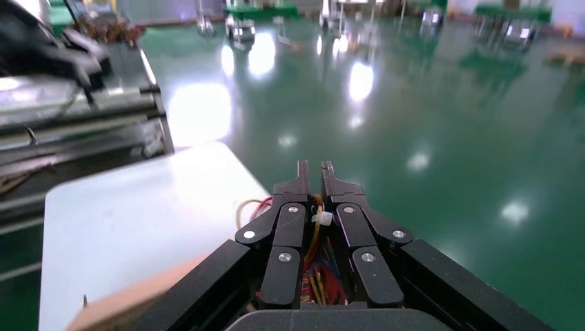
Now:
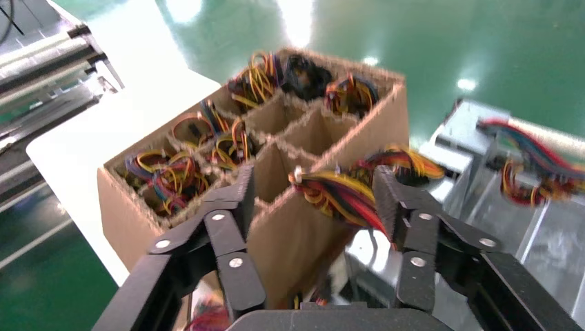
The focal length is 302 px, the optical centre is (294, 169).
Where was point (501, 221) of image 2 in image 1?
out of view
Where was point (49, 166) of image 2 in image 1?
[55, 225]
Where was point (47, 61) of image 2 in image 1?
[112, 108]
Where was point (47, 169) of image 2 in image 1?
[51, 229]
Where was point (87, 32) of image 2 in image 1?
[157, 92]
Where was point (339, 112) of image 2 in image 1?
out of view
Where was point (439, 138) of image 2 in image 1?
out of view
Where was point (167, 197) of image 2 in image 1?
out of view
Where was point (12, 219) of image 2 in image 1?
[20, 232]
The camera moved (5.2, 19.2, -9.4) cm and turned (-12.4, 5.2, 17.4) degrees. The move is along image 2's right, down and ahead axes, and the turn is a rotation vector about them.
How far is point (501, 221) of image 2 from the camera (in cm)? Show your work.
Same point in image 1: out of view, so can't triangulate
Estimated depth ~ 46.4 cm
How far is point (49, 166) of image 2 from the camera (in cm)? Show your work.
Same point in image 1: (55, 225)
Lens distortion: small
With the camera's turn undone = (55, 225) rotated by (12.4, -5.2, -17.4) degrees = (39, 237)
Disparity in y = 237 - 166 = 71 px
Pixels from centre = 237 - 169 = 68 px
Depth = (focal length * move down - pixels from centre * move ahead) / disparity = (302 * 19.2 - 68 * (-9.4)) / 71 = (5798.4 - (-639.2)) / 71 = 6437.6 / 71 = 90.7 cm
